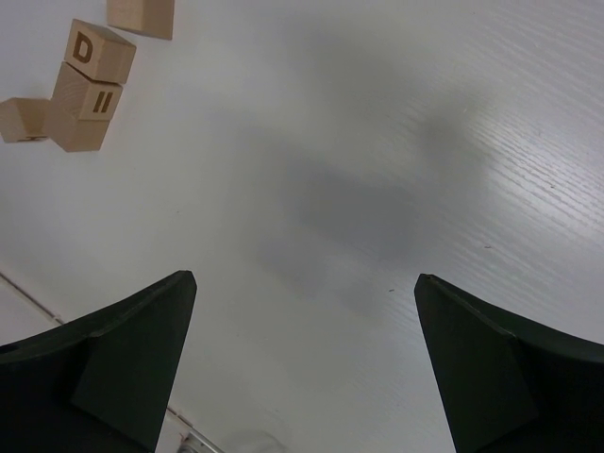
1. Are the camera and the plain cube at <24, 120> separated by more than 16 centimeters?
yep
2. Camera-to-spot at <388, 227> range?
Somewhere near 24.6 centimeters.
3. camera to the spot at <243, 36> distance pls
About 24.5 centimeters.
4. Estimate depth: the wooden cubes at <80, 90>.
It's 26.3 centimeters away.
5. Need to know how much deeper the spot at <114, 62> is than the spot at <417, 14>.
Roughly 5.6 centimeters farther from the camera.
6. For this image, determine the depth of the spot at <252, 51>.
The depth is 24.5 centimeters.
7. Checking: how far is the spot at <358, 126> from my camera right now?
I'd estimate 23.5 centimeters.
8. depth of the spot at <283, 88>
Depth: 24.5 centimeters.
